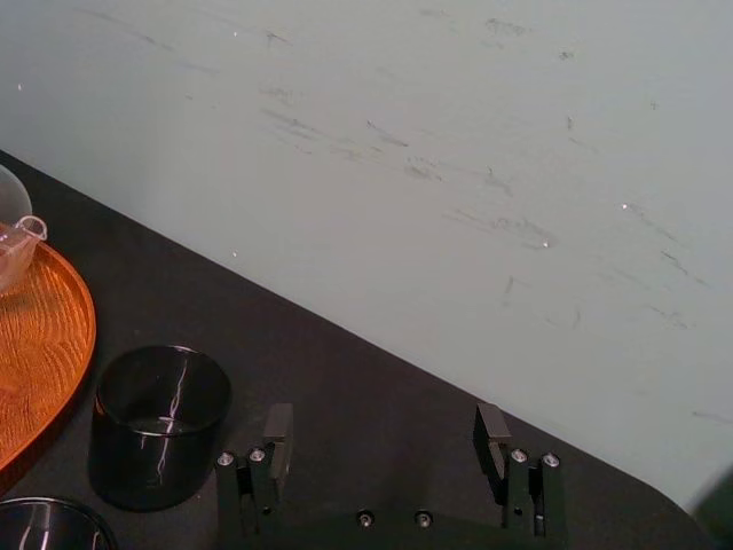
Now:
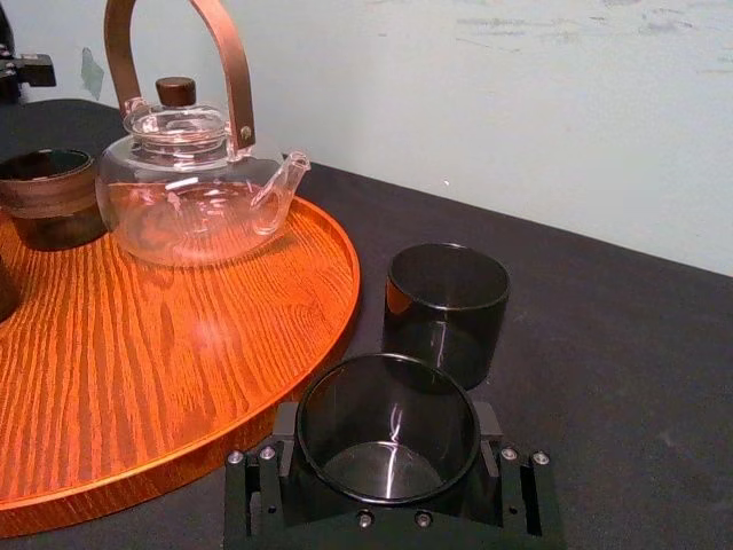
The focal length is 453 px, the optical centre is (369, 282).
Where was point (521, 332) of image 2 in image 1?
[254, 436]
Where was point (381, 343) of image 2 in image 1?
[88, 446]
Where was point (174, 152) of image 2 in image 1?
out of view
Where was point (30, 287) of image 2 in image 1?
out of view
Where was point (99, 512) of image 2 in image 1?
out of view
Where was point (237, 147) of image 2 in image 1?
out of view
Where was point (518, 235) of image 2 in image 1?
[289, 323]
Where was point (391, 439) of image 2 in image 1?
out of view
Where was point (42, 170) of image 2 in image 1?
out of view
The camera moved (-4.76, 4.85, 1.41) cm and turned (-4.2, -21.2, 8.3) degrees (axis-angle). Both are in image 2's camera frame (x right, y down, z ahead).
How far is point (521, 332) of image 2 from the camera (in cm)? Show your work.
In image 1: (254, 436)
Lens distortion: small
With the camera's turn undone = (254, 436) rotated by (4.2, 21.2, -8.3) degrees = (445, 400)
Shift in x = 445 - 521 = -76 px
Pixels from centre = 445 - 369 = 76 px
Depth = (focal length * move right - pixels from centre * move ahead) / shift = (453 * (-4.76) - 76 * 1.41) / (-76) = (-2156.28 - 107.16) / (-76) = -2263.44 / (-76) = 29.8 cm
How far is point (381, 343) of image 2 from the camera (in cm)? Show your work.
In image 1: (88, 446)
Lens distortion: small
With the camera's turn undone = (88, 446) rotated by (4.2, 21.2, -8.3) degrees = (307, 413)
Shift in x = 307 - 381 = -74 px
Pixels from centre = 307 - 369 = -62 px
Depth = (focal length * move right - pixels from centre * move ahead) / shift = (453 * (-4.76) - (-62) * 1.41) / (-74) = (-2156.28 - (-87.42)) / (-74) = -2068.86 / (-74) = 28.0 cm
